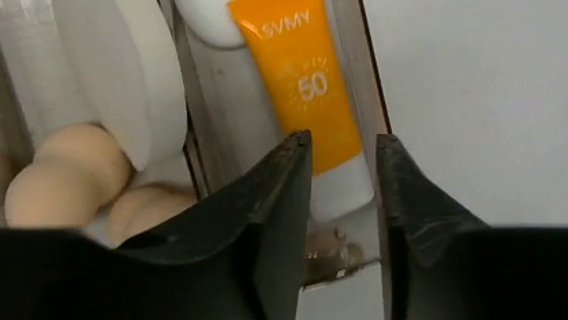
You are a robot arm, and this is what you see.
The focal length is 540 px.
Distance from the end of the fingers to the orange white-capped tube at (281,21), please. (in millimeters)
It measures 106 millimeters.
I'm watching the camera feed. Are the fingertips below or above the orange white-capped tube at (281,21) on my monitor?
In the picture, the fingertips are below the orange white-capped tube at (281,21).
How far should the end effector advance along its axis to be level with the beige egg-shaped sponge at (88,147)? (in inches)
1.6 inches along the approach axis.
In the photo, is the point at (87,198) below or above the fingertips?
The point at (87,198) appears below the fingertips in the photo.
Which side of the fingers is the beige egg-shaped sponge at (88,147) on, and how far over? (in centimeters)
Approximately 11.0 centimeters to the left.
